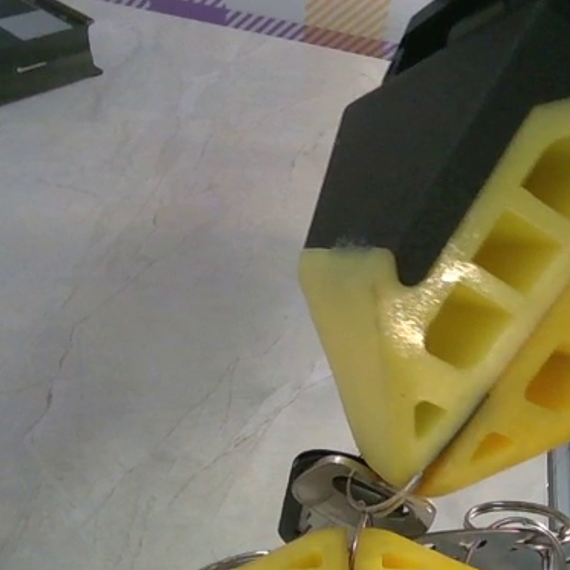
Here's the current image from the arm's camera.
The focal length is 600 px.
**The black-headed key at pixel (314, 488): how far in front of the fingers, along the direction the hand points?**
Approx. 1.5 centimetres.

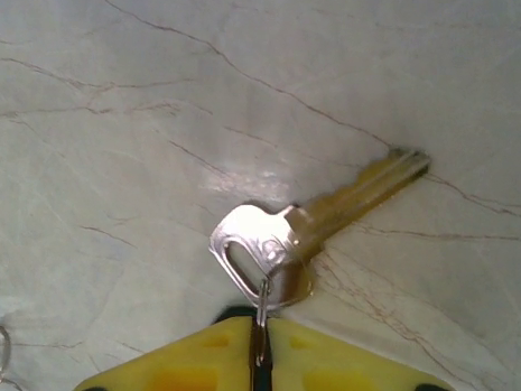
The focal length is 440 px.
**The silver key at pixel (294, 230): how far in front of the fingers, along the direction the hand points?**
Approx. 1.1 centimetres.

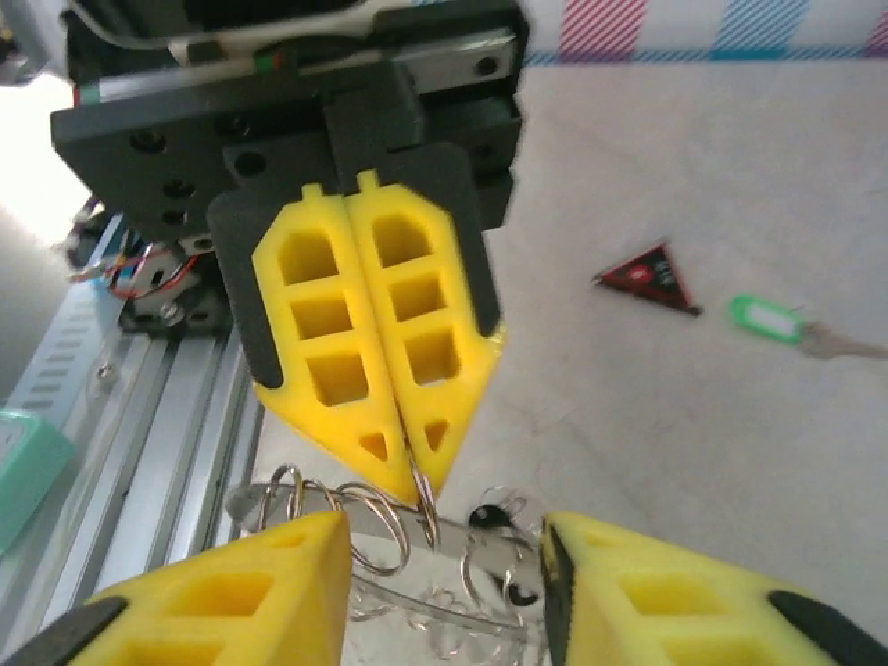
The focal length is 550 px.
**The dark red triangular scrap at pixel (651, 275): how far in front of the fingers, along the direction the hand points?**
Approx. 27.2 centimetres.

